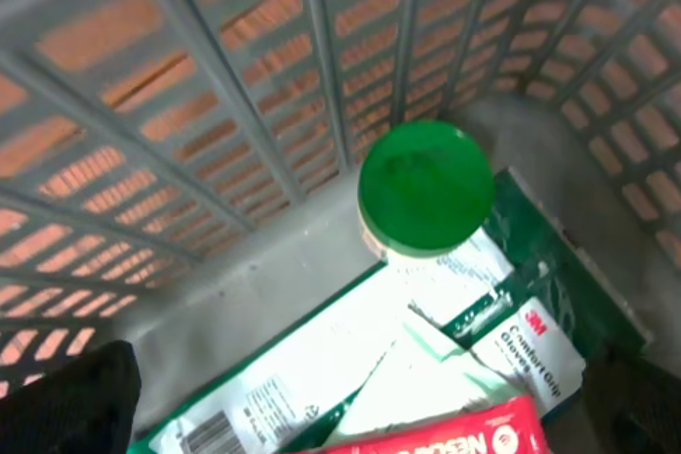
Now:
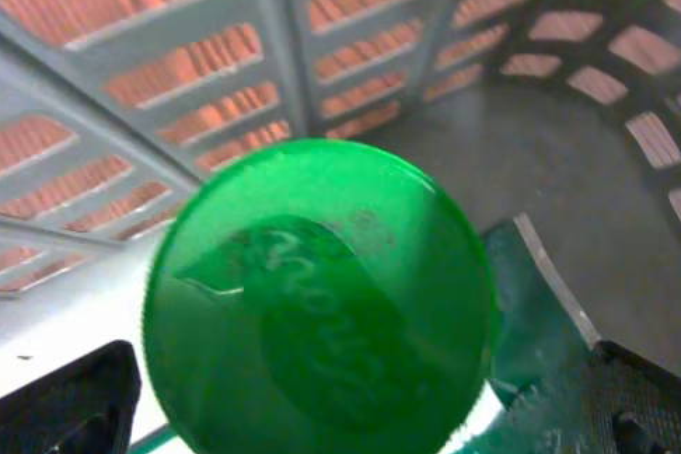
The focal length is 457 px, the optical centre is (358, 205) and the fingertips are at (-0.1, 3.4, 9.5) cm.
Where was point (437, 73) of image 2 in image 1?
[463, 73]
